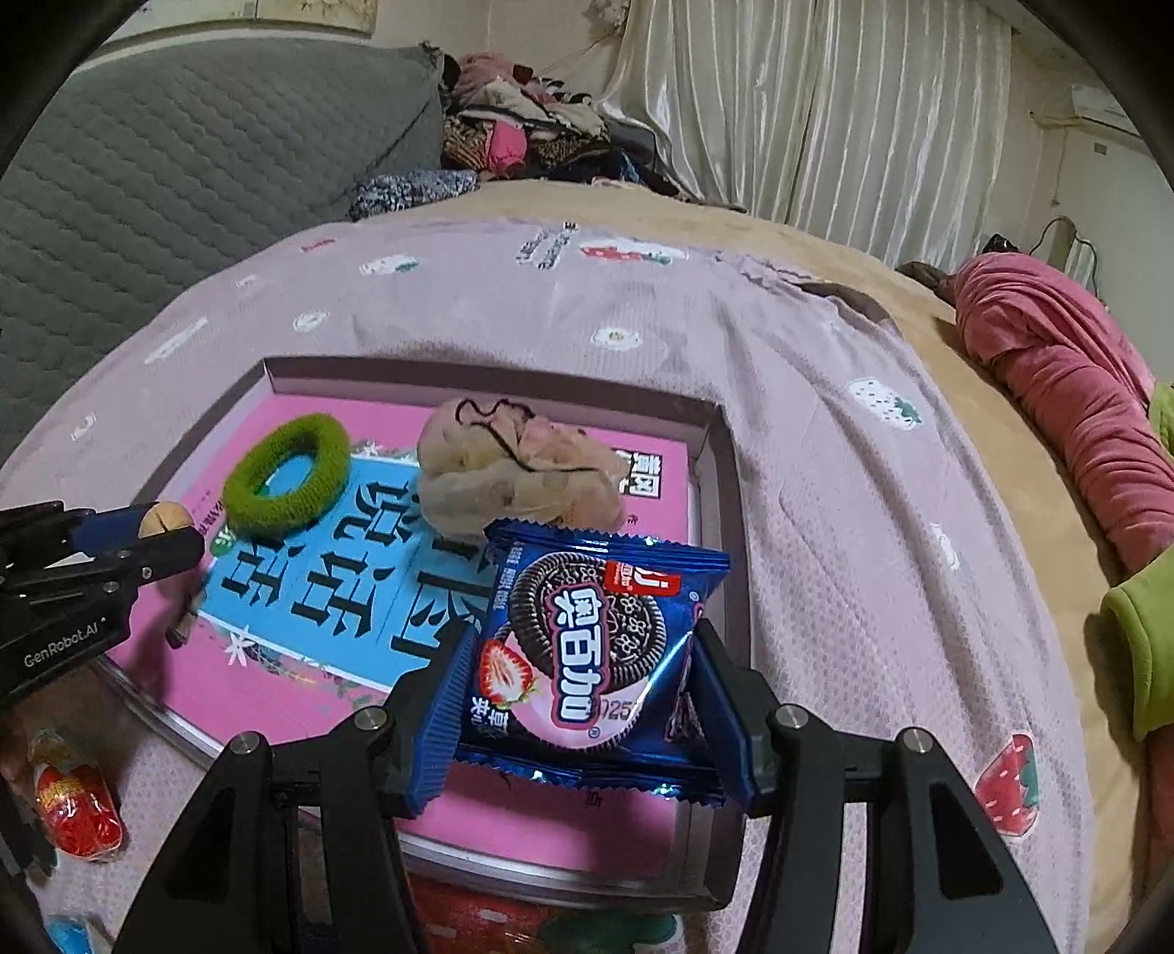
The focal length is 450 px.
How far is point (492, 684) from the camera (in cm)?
9.5
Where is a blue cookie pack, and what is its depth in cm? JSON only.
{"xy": [577, 693], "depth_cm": 9.3}
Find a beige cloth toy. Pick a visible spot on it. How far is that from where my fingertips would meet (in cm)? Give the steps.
Where the fingertips would meet: at (586, 637), depth ~ 12.9 cm
Beige cloth toy: at (495, 461), depth ~ 16.3 cm
Ahead = object depth - fingertip depth = 16.3 - 12.9 = 3.4 cm
Right of the fingertips ~ -3.3 cm
Down from the fingertips ~ -5.5 cm
Straight-line distance = sqrt(ahead**2 + right**2 + down**2) = sqrt(3.4**2 + (-3.3)**2 + (-5.5)**2) = 7.3 cm
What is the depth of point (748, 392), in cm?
27.3
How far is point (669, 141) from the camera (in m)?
1.596
